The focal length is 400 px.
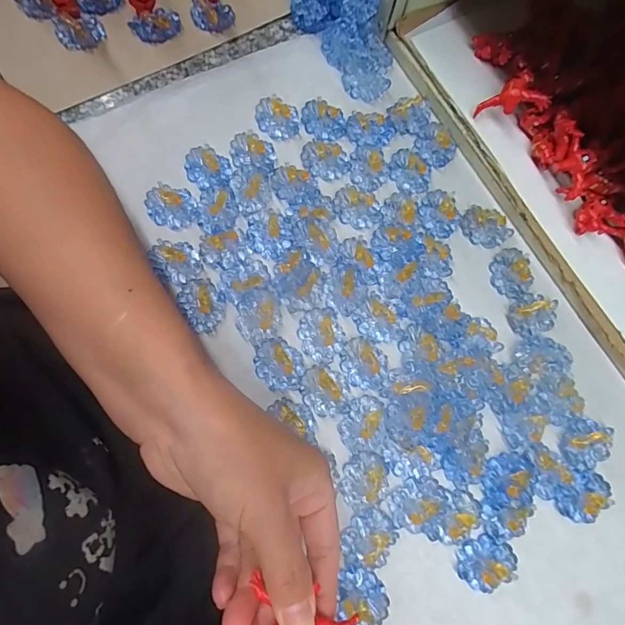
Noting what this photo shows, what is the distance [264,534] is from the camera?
0.532 ft

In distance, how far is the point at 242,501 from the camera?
0.160 metres

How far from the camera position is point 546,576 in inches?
10.06

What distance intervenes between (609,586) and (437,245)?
0.248 meters

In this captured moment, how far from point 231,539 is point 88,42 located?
0.360 metres

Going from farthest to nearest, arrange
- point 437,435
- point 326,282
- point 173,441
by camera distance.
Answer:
point 326,282
point 437,435
point 173,441

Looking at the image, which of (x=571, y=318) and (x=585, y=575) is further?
(x=571, y=318)

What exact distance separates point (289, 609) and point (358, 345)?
0.511ft

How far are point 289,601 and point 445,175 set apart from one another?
11.40 inches

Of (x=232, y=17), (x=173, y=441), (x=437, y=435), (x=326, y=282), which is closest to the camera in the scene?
(x=173, y=441)

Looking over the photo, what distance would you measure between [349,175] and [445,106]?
9.4 centimetres

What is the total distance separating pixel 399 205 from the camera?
11.95 inches

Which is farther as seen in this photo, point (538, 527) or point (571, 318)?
point (571, 318)

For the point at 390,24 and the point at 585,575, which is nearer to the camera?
the point at 585,575

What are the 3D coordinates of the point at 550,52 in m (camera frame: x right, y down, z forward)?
(0.175, -0.191, 0.296)

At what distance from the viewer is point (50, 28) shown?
30.9cm

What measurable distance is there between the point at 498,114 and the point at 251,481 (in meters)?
0.307

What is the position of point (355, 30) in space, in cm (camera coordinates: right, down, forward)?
(3.4, -22.2, 31.7)

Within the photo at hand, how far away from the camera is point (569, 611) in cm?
25.2

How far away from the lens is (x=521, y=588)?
254 mm

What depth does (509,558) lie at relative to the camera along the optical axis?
25.3 cm

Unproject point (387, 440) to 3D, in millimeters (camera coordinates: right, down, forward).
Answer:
(49, 84, 264)

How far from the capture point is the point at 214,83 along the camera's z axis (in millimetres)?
310
